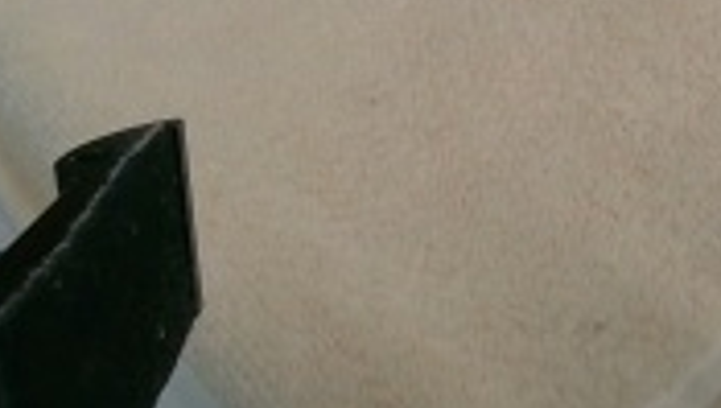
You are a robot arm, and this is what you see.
Given the spot at pixel x=628, y=245 and the spot at pixel x=51, y=335, the farther one from the lens is the spot at pixel x=628, y=245.
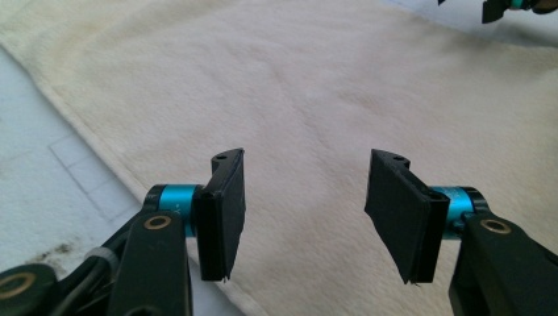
Given the spot at pixel x=171, y=129 and the spot at pixel x=474, y=221, the farther one from the lens is the spot at pixel x=171, y=129.
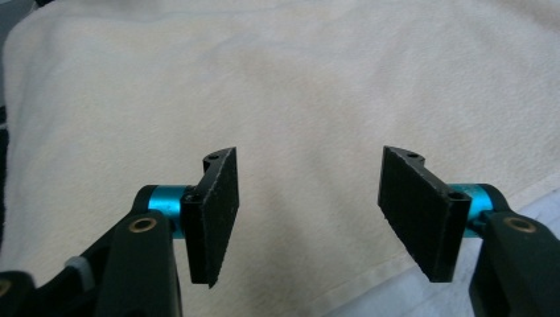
Given the spot at pixel x=238, y=29 and the spot at pixel x=408, y=81, the farther one from the lens is the spot at pixel x=238, y=29.
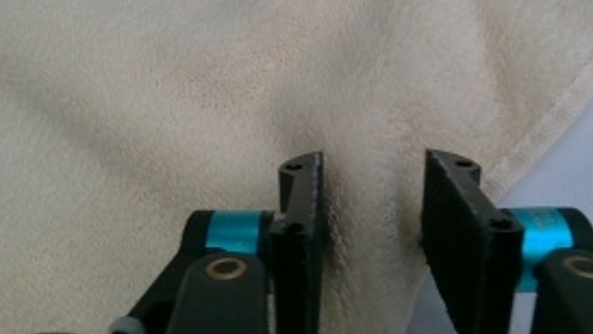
Given the spot at pixel x=222, y=152 and the spot at pixel x=14, y=5, the farther one from the lens is the spot at pixel x=14, y=5.
